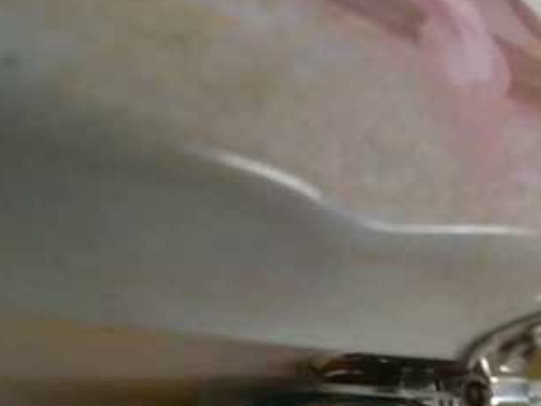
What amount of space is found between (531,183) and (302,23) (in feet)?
0.079

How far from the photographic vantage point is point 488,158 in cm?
5.5

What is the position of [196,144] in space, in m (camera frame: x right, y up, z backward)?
(-0.005, 0.004, -0.045)

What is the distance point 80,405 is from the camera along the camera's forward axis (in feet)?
0.306

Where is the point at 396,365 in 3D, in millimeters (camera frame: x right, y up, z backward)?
(15, -19, -78)

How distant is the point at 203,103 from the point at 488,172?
2.4 centimetres

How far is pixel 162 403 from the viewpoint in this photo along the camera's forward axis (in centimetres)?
9.4

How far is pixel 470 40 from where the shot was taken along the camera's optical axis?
59 millimetres

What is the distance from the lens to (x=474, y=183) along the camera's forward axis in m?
0.054

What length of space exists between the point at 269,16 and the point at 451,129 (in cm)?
1.7

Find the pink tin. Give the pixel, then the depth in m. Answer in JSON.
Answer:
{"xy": [396, 78], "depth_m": 0.054}

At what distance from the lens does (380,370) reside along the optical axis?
0.259ft

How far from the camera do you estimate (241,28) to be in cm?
4.8

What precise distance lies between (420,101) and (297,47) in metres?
0.011

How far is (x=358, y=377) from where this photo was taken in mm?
81
